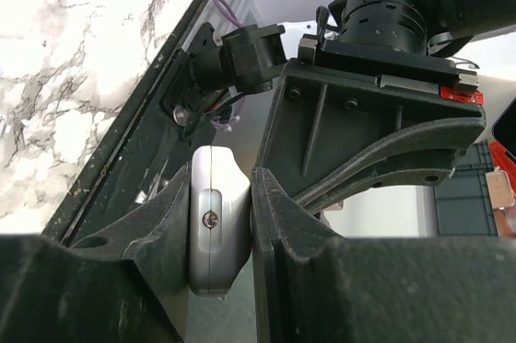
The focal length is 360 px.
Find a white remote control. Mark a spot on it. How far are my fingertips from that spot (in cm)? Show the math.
Where the fingertips would meet: at (228, 175), depth ~ 14.9 cm
White remote control: at (219, 186), depth ~ 11.6 cm
Ahead = object depth - fingertip depth = 11.6 - 14.9 = -3.3 cm
Right of the fingertips ~ -0.1 cm
Down from the fingertips ~ -0.1 cm
Total distance = sqrt(ahead**2 + right**2 + down**2) = sqrt((-3.3)**2 + (-0.1)**2 + (-0.1)**2) = 3.3 cm
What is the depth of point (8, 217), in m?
0.30
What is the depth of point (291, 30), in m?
0.47
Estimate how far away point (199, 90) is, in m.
0.54
